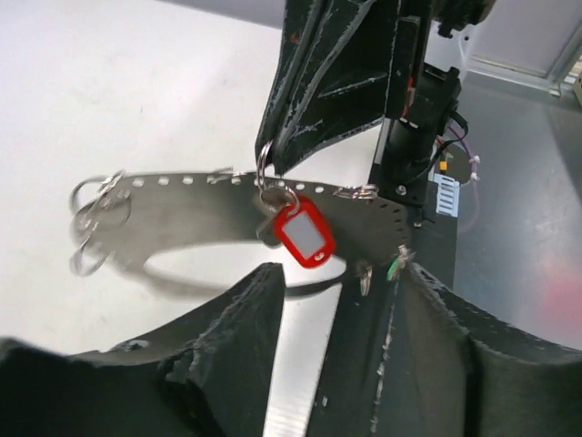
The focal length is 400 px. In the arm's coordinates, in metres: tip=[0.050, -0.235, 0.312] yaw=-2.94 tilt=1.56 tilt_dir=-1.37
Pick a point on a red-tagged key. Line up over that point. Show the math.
Red-tagged key: at (304, 235)
Where the gripper would land: (298, 430)
Error right in the image ≈ -0.015 m
Error up in the image ≈ 0.022 m
Image right, in the arm's axes = (cos(yaw), sin(yaw)) = (cos(-2.94), sin(-2.94)) = (-0.980, -0.200)
Image up, in the arm's axes = (-sin(yaw), cos(yaw)) = (0.200, -0.980)
Move = error right · image right + error up · image up = -0.015 · (-0.980, -0.200) + 0.022 · (0.200, -0.980) = (0.019, -0.019) m
Goal = tip + move = (0.050, -0.235) + (0.019, -0.019) = (0.069, -0.254) m
Distance to move = √(0.019² + (-0.019)²) = 0.027 m
Already lined up (within 0.02 m)? 0.027 ≥ 0.02, so no
